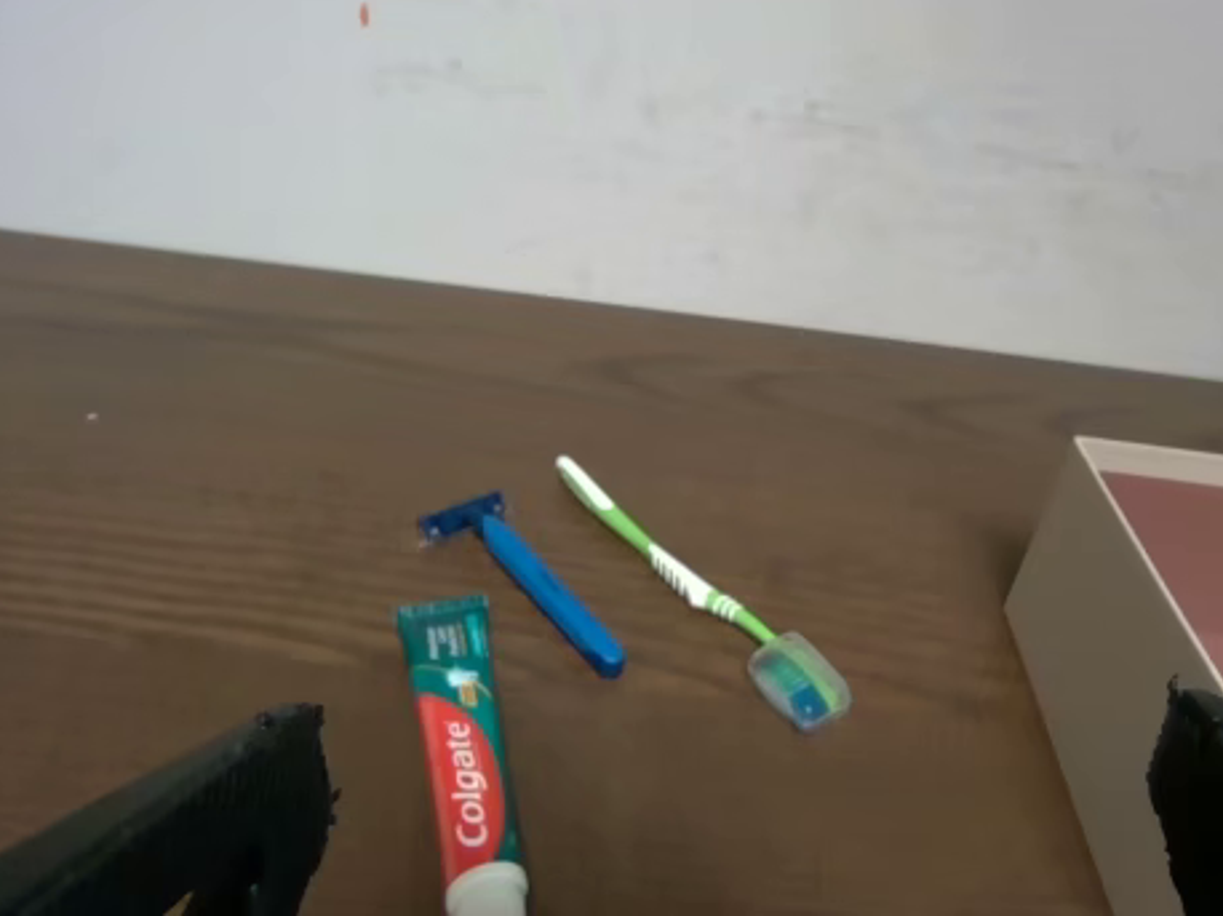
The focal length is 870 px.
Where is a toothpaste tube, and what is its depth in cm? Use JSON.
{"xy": [441, 626], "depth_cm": 31.9}
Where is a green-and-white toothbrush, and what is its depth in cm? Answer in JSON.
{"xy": [799, 679], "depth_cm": 31.8}
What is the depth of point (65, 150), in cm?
55.6
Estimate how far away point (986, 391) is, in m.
0.588
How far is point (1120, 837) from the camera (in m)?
0.275
